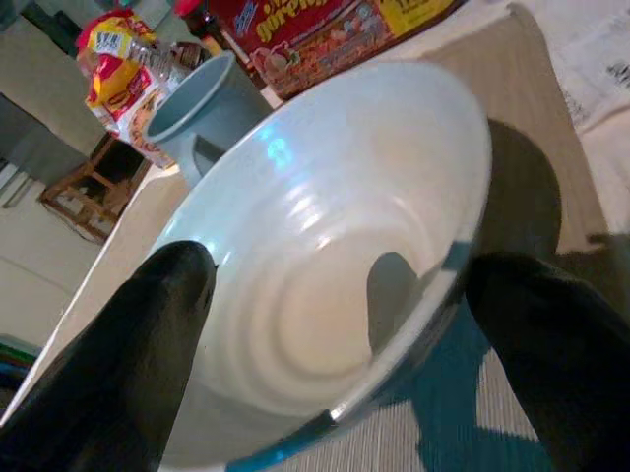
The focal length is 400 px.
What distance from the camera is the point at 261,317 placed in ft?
0.571

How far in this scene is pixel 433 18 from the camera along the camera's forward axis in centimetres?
25.9

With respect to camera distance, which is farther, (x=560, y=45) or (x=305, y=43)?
(x=305, y=43)

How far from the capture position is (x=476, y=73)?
0.725 feet

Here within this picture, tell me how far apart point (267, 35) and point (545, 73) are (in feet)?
0.674

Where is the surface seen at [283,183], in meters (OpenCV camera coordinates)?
(-0.015, -0.023, 0.192)

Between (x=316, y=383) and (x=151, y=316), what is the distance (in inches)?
3.39

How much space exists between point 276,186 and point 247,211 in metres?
0.019

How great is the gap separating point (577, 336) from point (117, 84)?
0.449m

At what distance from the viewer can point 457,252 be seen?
8.8 centimetres

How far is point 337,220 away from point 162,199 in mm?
301

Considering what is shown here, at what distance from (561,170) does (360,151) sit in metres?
0.076

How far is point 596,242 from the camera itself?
123mm

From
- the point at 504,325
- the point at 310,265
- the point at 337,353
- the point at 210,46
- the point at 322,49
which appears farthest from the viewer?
the point at 210,46

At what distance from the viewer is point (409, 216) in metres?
0.149

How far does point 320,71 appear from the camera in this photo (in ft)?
1.027

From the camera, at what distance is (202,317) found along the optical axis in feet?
0.310

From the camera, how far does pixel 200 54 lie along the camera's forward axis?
1.378 feet

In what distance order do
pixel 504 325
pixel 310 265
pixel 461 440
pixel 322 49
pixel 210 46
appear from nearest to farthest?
pixel 504 325
pixel 461 440
pixel 310 265
pixel 322 49
pixel 210 46

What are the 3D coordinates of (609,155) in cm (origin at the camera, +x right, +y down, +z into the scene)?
(10.2, -2.6, 13.8)

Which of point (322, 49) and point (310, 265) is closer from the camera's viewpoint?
point (310, 265)

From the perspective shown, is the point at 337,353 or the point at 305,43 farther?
the point at 305,43

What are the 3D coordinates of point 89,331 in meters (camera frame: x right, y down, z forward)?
(-0.038, 0.017, 0.066)
